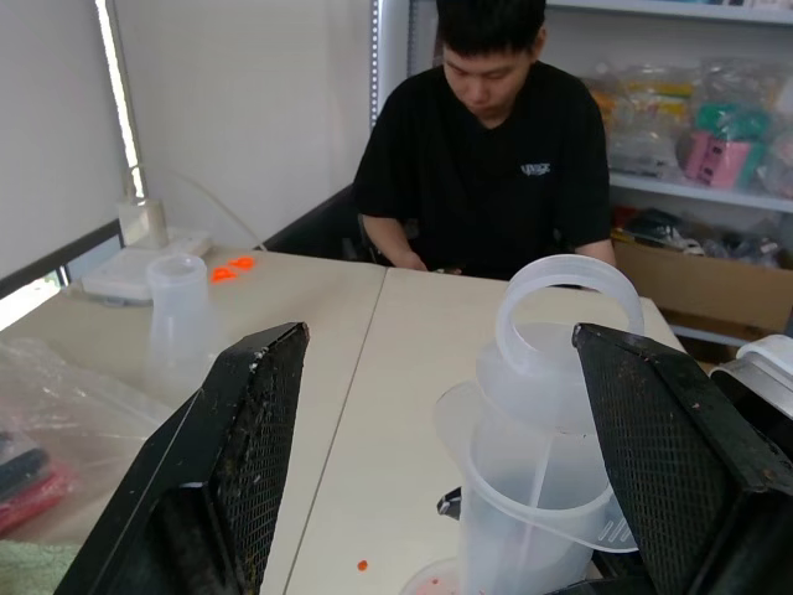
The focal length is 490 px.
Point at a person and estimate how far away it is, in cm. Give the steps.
Location: (496, 161)
Edges: (365, 147), (604, 130)
Apparent size = √((604 − 365)² + (147 − 130)²) = 240 px
Actual size ≈ 43.6 cm
Distance from the camera = focal length × actual size / apparent size = 490 × 43.6 / 240 = 89.0 cm
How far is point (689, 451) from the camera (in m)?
0.07
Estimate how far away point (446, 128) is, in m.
0.88
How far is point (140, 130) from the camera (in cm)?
97.8
